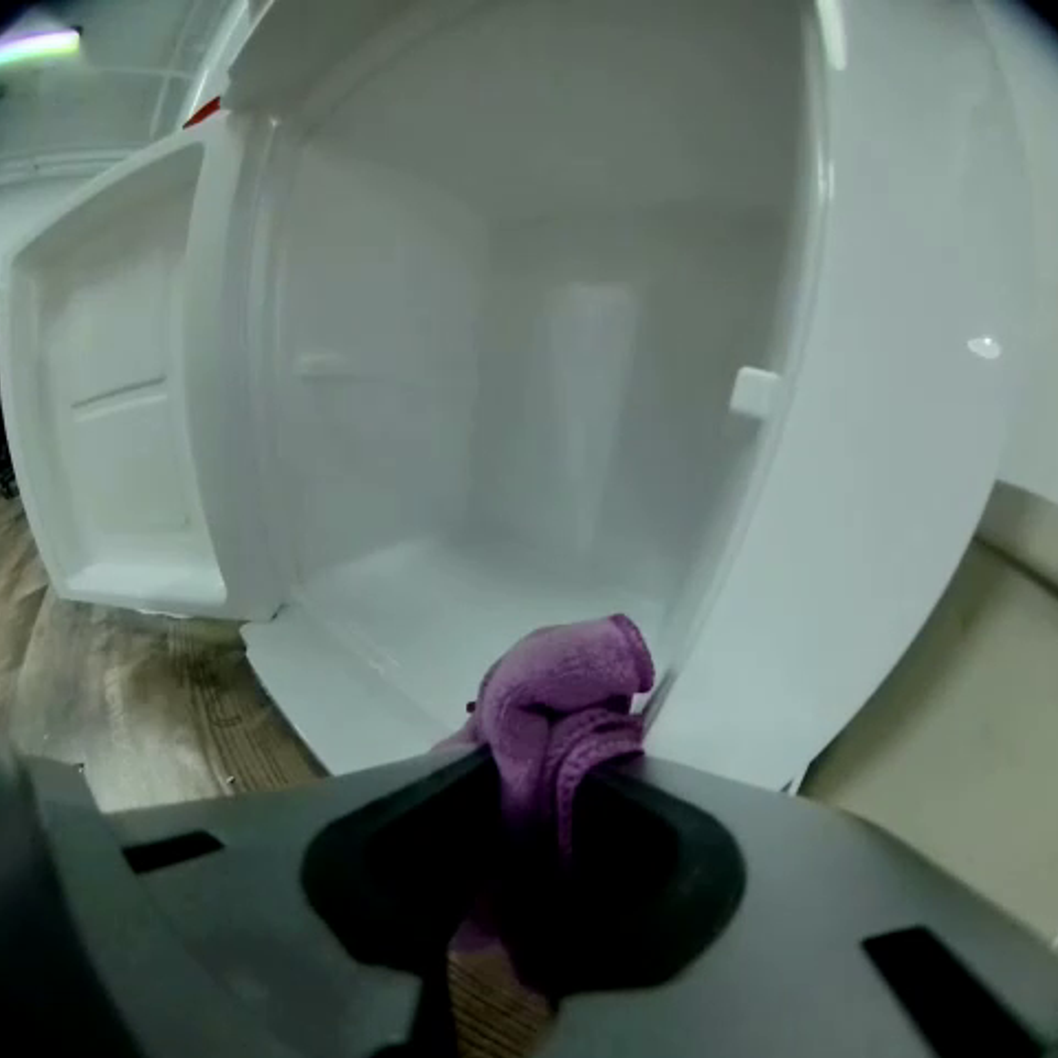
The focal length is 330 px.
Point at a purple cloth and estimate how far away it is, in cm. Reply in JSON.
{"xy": [553, 718], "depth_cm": 9.4}
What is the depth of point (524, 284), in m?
0.195
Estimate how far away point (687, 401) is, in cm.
18.3
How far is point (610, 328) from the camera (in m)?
0.186
